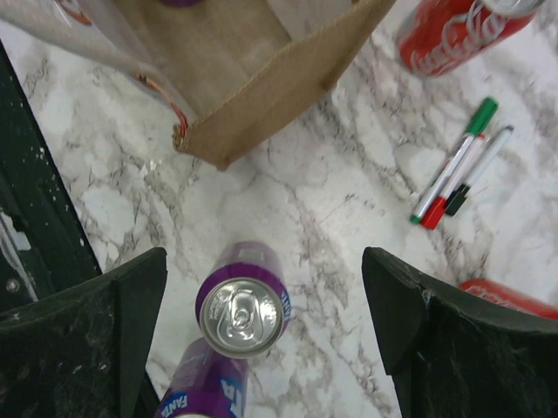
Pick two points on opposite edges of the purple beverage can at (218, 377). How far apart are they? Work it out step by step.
Actual span ≈ 5.9 cm
Edges: (173, 377), (246, 377)
Span in pixels = 246 − 173 = 73 px
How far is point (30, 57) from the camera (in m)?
0.307
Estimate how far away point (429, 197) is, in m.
0.327
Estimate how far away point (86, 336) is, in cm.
8.5
